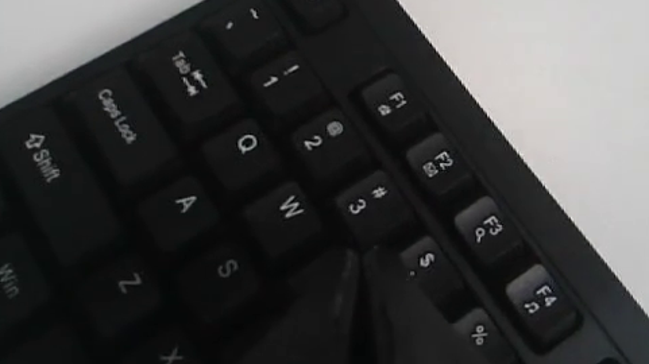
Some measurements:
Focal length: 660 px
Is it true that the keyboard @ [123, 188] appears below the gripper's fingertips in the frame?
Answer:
no
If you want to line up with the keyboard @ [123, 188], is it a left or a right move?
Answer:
left
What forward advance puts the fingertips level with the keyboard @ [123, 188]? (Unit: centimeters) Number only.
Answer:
4.0
